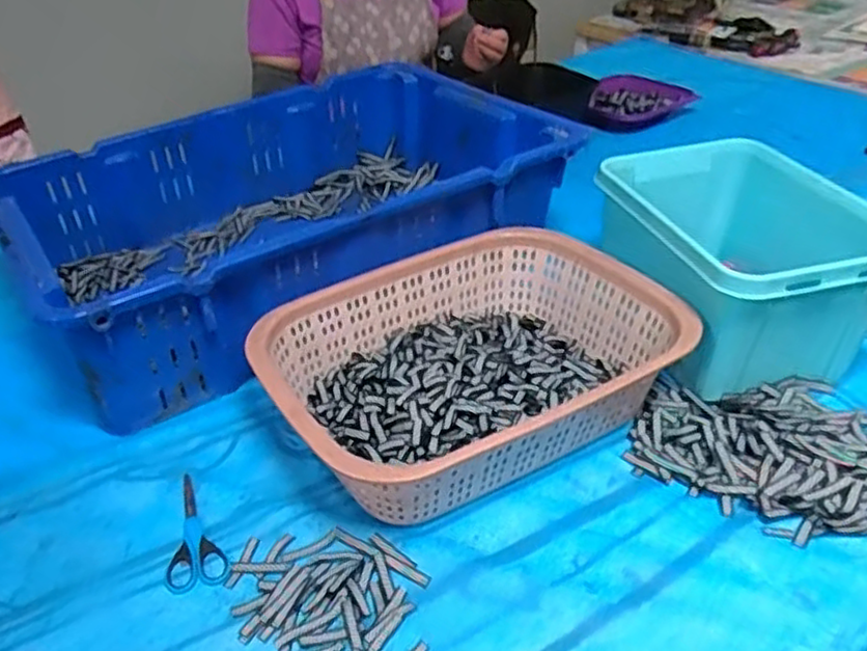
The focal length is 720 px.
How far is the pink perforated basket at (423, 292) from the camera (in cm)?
71.2
